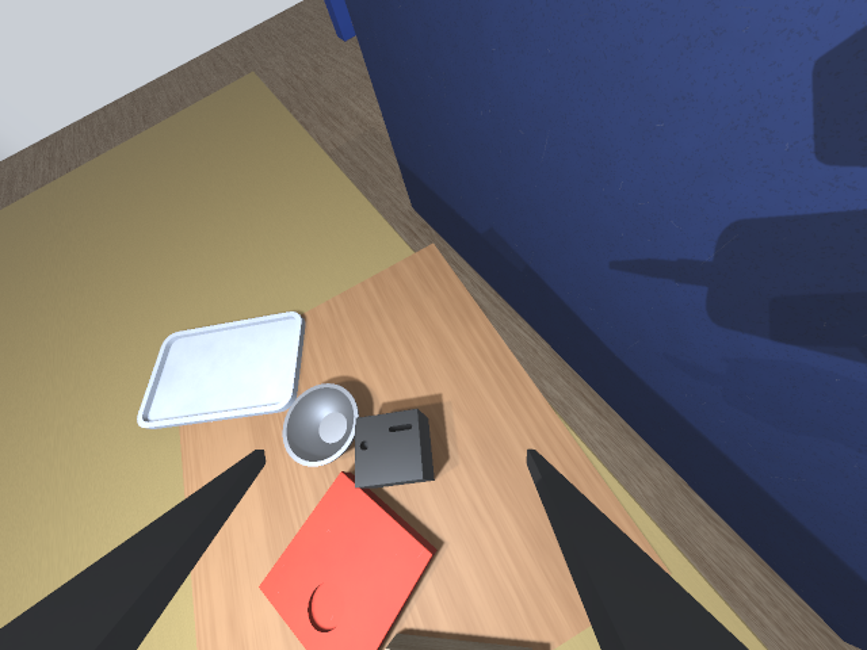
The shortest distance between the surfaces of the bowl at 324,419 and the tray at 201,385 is 30 millimeters.
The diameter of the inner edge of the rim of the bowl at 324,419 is 84 millimeters.
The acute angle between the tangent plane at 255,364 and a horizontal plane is 0°.
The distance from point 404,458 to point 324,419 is 144 millimeters.
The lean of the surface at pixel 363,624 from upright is 90°.
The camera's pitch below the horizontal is 61°.
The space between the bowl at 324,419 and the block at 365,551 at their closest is 14 millimeters.
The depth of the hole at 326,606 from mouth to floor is 7 millimeters.
